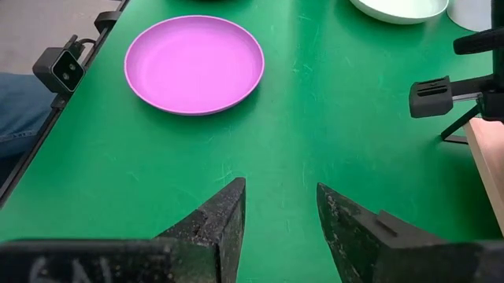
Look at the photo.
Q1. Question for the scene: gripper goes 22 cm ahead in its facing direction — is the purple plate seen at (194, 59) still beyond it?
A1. Yep.

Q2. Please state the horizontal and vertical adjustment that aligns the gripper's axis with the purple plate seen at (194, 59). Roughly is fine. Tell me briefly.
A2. Just 10 cm left and 4 cm up.

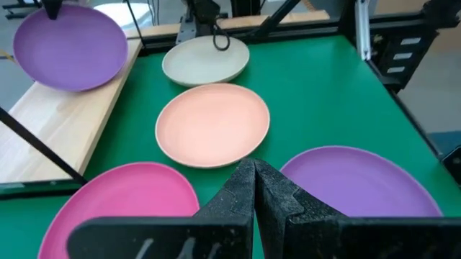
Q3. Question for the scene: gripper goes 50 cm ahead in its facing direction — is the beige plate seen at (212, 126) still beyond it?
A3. Nope.

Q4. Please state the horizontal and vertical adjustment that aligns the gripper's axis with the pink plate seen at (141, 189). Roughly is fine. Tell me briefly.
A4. Just 15 cm left and 14 cm down.

